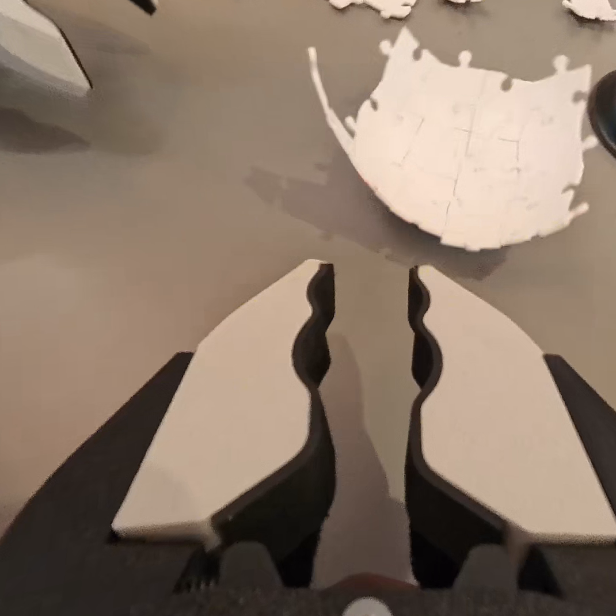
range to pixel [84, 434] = 18.0 cm
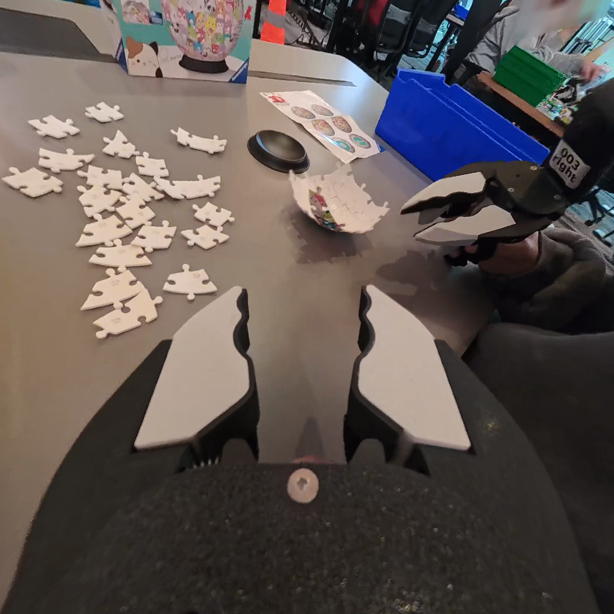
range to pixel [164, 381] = 7.5 cm
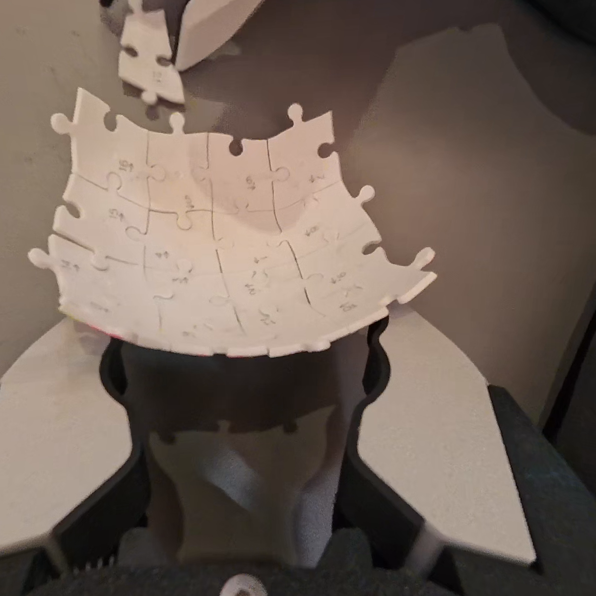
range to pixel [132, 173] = 13.7 cm
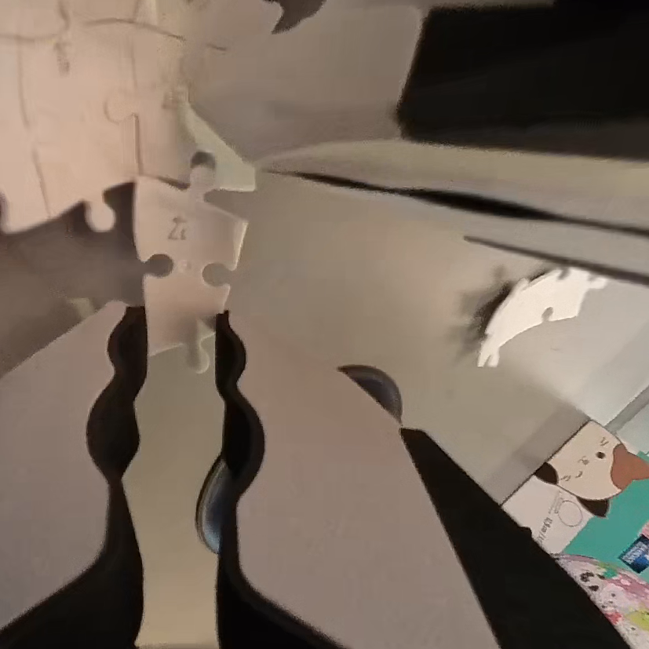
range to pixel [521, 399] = 32.5 cm
